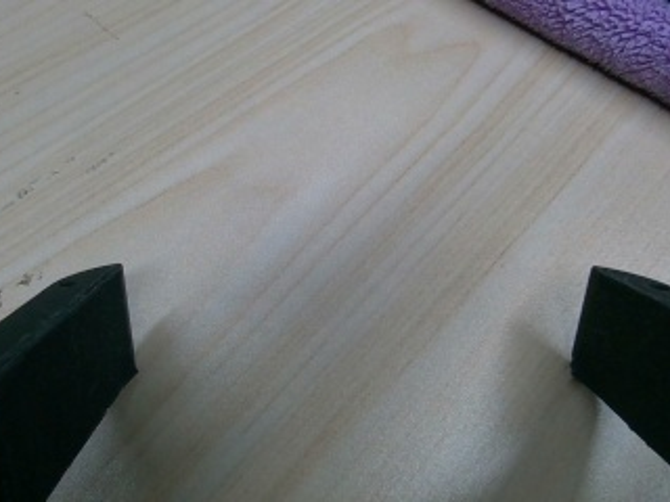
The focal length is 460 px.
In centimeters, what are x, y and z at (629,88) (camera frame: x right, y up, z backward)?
(8.8, 4.8, -13.9)

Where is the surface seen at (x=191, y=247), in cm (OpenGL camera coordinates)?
(-3.5, 0.1, -10.8)

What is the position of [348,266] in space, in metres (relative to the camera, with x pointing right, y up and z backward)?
(0.003, -0.004, -0.108)

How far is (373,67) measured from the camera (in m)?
0.139

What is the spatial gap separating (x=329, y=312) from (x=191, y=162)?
5.6 cm

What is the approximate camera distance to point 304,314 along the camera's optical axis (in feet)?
0.335

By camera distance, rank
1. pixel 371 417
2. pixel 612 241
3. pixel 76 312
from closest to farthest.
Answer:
pixel 76 312, pixel 371 417, pixel 612 241

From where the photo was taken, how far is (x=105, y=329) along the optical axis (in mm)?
72

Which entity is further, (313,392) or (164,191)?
(164,191)

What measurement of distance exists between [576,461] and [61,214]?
0.129 metres

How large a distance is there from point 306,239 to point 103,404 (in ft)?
0.187

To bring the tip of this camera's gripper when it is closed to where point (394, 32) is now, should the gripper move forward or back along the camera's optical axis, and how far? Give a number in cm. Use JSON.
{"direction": "forward", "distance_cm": 3.3}

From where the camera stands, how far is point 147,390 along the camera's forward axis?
0.305 feet

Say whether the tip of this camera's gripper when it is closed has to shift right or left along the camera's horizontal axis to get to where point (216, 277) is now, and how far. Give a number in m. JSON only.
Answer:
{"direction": "left", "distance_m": 0.031}

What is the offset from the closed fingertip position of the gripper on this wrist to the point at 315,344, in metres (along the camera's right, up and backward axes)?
(-0.008, -0.013, 0.015)

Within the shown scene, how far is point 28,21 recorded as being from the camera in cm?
14.3

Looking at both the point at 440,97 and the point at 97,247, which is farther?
the point at 440,97

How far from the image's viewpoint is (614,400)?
8.1 cm

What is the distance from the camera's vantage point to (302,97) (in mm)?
132

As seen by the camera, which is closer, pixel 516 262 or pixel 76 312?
pixel 76 312

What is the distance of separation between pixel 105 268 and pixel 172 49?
0.302ft

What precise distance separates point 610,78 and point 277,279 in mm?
118

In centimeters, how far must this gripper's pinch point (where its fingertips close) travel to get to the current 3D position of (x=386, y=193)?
2.5

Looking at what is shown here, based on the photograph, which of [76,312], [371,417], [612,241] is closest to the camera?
[76,312]

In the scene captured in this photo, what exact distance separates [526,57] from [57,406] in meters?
0.152

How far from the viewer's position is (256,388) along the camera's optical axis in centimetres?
9.4

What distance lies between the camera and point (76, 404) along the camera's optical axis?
0.212 ft
